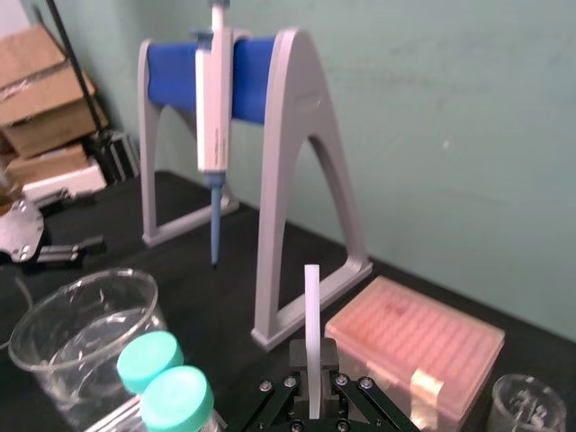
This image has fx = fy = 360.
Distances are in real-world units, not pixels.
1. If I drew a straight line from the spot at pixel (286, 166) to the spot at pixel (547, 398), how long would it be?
About 24.4 cm.
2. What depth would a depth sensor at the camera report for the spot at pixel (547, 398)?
About 23.3 cm.
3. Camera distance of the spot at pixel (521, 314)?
About 64.8 cm.
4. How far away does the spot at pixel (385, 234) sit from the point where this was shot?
About 79.7 cm.
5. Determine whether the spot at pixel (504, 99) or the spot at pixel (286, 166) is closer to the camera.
The spot at pixel (286, 166).
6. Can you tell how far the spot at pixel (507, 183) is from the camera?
About 56.4 cm.
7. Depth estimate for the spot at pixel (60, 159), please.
About 152.5 cm.
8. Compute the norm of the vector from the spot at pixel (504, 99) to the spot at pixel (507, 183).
About 13.1 cm.
